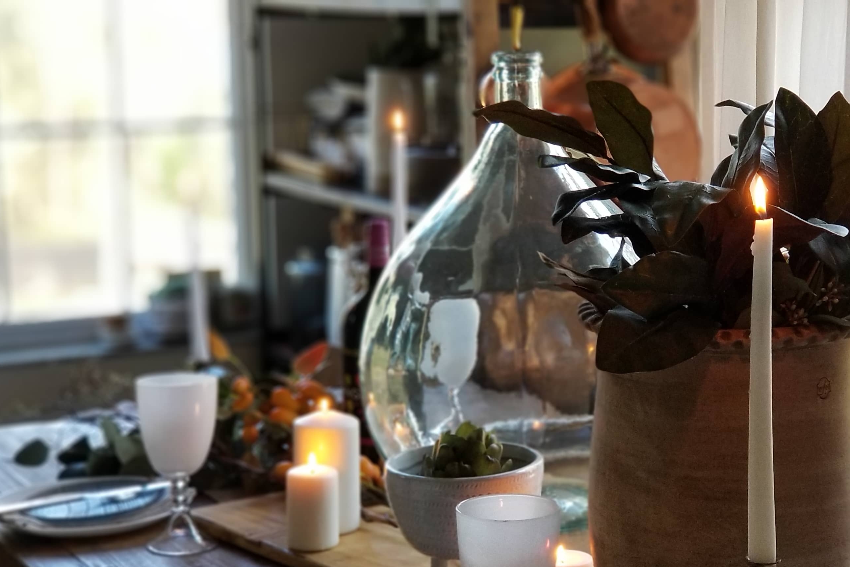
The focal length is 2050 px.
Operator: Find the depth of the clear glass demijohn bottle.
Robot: 2.43 metres
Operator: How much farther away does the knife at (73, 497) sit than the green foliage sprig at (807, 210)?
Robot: 0.63 metres
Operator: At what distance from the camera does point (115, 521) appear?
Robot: 2.50 metres
